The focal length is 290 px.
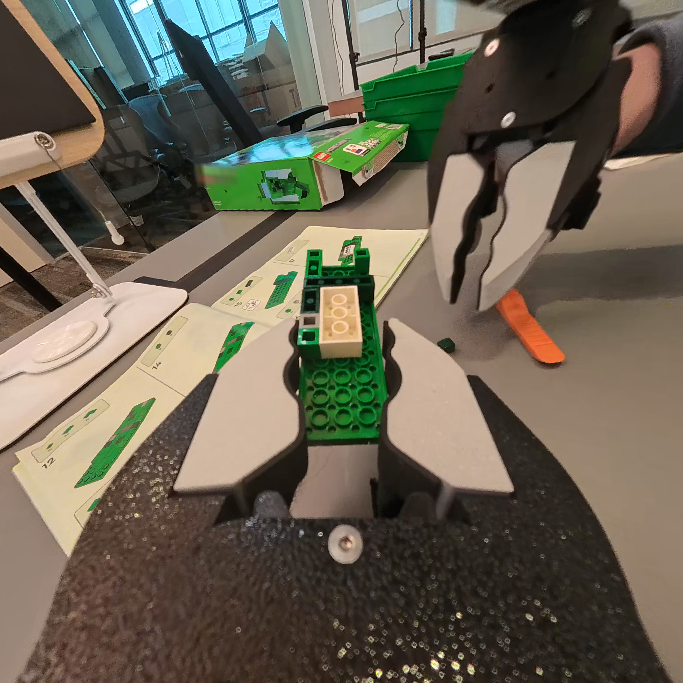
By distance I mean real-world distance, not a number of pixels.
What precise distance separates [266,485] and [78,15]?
6490 millimetres

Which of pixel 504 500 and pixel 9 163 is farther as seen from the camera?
pixel 9 163

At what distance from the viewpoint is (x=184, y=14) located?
401.1 cm

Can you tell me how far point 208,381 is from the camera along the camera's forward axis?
0.090 meters

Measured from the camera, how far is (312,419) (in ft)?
0.332

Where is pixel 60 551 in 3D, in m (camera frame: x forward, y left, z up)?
(0.164, 0.160, -0.119)

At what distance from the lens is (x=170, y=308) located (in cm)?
33.3

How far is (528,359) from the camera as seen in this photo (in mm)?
195

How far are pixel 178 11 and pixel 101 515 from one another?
6.453m

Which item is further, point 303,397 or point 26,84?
point 26,84

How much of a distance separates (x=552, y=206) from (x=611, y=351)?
10.5 cm

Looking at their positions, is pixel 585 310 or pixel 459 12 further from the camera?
pixel 459 12

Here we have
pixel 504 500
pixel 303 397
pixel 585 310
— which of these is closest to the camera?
pixel 504 500

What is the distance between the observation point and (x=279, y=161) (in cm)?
44.5

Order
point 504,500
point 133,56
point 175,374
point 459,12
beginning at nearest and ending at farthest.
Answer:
point 504,500 → point 175,374 → point 459,12 → point 133,56

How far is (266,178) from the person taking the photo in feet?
1.567

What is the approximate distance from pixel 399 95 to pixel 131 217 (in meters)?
2.927

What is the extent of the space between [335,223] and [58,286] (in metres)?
2.949

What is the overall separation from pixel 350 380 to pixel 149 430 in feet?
0.600

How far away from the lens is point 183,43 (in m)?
0.803

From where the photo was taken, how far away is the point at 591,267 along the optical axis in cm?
24.7

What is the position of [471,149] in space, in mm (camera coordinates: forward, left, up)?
(182, -81, 120)

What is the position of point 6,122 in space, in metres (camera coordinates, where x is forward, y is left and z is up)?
(0.238, 0.276, 0.179)
